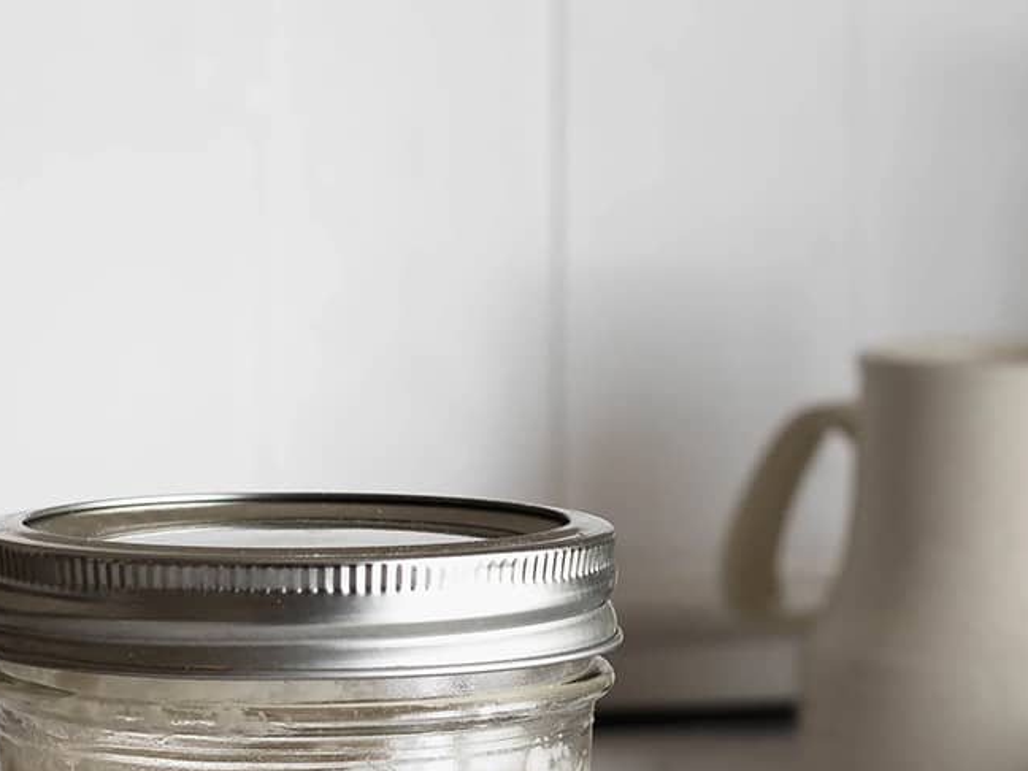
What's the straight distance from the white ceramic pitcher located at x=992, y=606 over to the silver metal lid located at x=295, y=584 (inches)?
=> 15 inches.
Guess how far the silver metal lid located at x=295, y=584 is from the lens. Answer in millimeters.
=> 485 millimeters.
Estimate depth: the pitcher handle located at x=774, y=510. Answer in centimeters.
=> 92 centimeters.
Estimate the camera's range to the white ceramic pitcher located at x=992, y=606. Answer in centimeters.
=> 84 centimeters.
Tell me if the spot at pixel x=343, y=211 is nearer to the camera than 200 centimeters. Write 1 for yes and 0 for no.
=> 1
